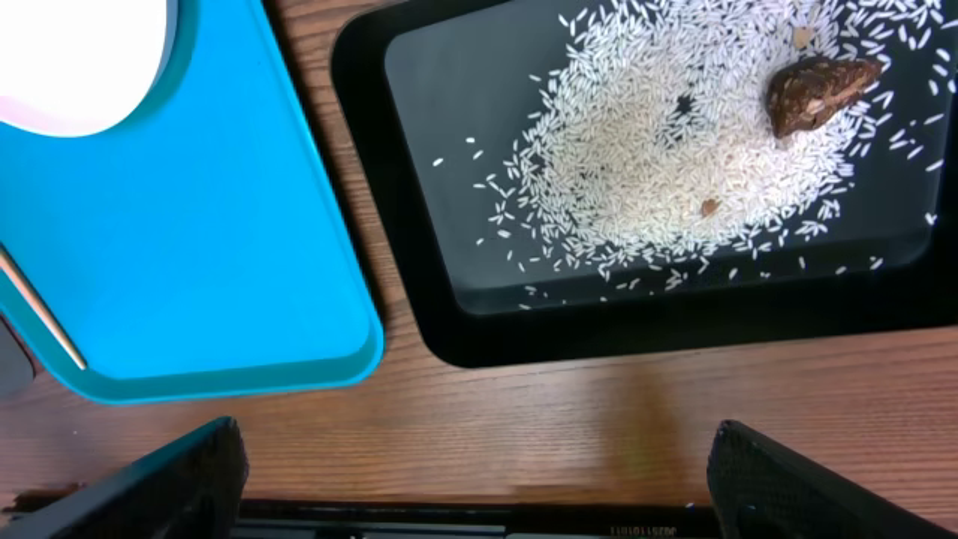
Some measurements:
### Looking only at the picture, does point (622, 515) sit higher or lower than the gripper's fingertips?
Lower.

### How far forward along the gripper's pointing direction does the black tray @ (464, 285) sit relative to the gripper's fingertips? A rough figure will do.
8 inches.

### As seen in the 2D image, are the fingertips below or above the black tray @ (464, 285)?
Below.

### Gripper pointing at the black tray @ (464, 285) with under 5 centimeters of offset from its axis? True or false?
False.

